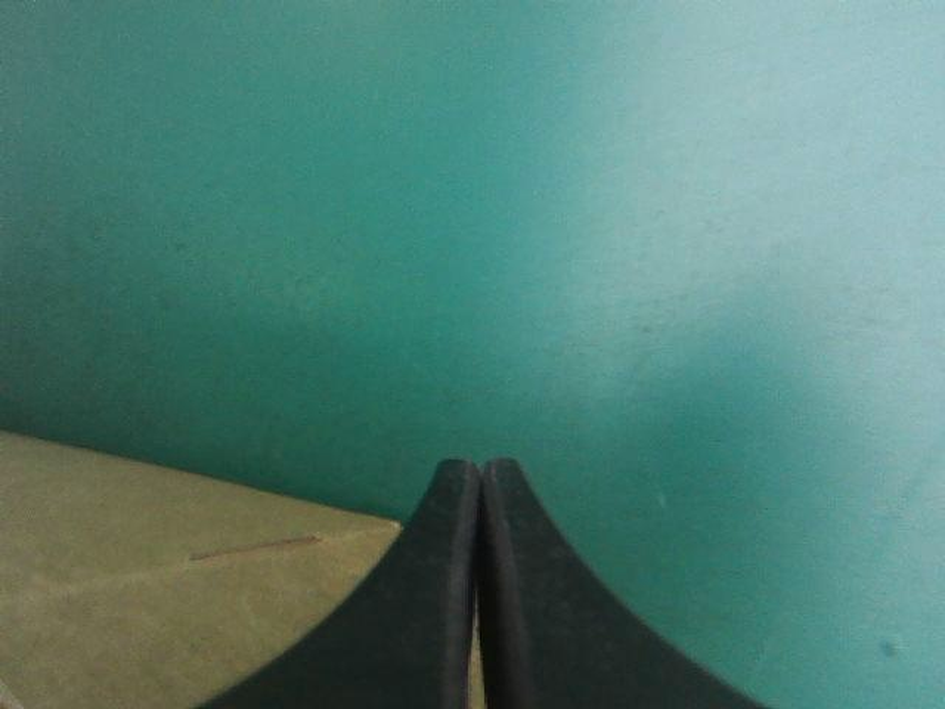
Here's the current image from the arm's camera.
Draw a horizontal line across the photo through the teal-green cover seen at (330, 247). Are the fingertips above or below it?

Below

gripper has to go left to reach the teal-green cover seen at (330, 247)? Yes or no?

Yes

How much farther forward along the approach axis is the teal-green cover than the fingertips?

17.8 cm

